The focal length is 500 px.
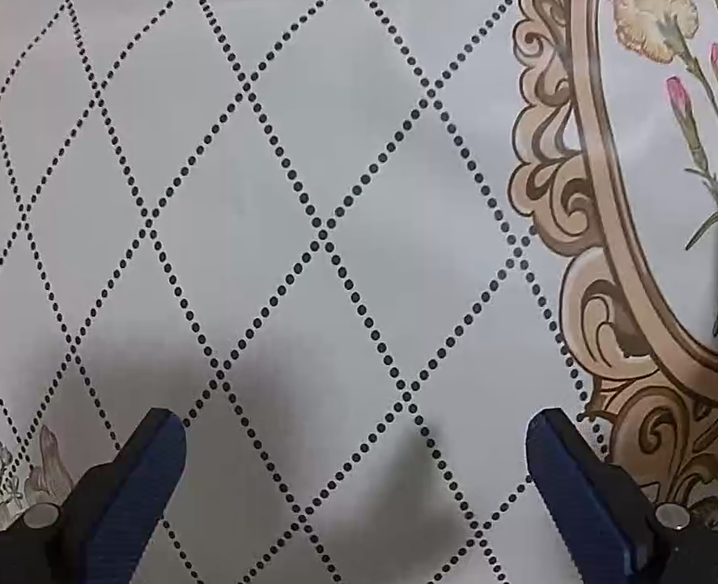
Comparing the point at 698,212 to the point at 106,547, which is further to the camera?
the point at 698,212

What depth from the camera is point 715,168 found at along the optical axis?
0.180m

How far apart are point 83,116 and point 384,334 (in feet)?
0.574

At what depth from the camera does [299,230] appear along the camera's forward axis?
0.640 feet

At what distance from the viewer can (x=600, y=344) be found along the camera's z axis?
18.8 centimetres

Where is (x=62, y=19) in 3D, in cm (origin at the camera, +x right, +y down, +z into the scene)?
(-16.0, -14.5, 20.0)

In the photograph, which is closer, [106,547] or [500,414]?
[106,547]

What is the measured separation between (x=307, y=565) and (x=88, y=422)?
0.122 meters

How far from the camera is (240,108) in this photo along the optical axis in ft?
0.640

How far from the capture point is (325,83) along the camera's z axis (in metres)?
0.192

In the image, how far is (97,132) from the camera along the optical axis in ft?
0.657

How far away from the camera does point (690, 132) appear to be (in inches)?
7.09

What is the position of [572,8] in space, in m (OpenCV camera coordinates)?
(0.098, -0.128, 0.183)

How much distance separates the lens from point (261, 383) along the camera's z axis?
7.80 inches

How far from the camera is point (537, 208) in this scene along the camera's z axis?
7.41 inches

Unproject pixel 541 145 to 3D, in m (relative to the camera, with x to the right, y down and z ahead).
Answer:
(0.075, -0.059, 0.186)

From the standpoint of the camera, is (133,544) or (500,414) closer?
(133,544)

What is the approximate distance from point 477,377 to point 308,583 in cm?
12.3

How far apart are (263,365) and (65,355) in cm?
10.1

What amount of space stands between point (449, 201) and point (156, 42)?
154 millimetres

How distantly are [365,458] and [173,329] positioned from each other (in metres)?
0.097
